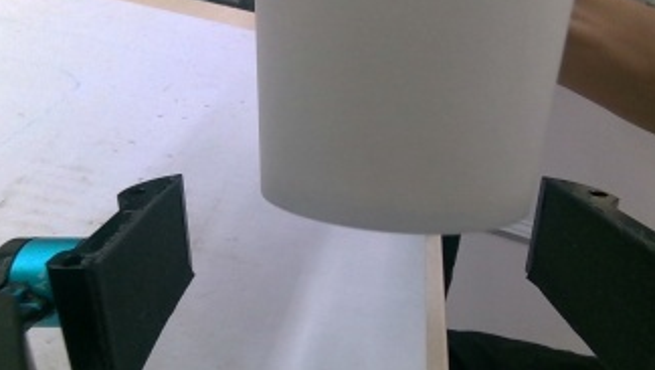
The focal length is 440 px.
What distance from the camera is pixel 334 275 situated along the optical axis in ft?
0.87

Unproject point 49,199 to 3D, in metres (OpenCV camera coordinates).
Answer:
(-0.173, 0.009, 0.269)

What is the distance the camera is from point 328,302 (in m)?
0.25

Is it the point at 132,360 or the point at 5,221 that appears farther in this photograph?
the point at 5,221

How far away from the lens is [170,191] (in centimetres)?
9.4

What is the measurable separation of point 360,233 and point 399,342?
0.272 feet

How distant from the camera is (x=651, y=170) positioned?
5.782 feet

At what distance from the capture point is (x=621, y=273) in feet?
0.25

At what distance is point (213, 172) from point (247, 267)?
92mm

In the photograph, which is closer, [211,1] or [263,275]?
[263,275]

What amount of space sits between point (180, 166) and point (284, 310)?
0.461 ft

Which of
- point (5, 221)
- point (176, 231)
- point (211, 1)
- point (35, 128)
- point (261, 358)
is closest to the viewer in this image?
point (176, 231)

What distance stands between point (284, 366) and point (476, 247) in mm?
1146

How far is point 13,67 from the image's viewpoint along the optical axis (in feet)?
1.24

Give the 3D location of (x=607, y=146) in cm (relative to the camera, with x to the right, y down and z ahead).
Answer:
(118.2, -16.2, 186.6)

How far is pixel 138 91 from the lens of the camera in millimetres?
384

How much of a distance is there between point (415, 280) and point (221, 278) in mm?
119

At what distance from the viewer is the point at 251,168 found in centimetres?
33.1

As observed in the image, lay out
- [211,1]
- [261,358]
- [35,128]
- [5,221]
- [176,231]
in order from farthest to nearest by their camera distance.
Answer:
[211,1] > [35,128] > [5,221] > [261,358] > [176,231]

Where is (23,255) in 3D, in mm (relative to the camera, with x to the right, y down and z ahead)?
(-55, 13, 77)

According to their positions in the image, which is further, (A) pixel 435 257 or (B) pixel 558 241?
(A) pixel 435 257

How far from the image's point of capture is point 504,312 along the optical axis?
110.3 centimetres

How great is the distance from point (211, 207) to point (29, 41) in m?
0.29
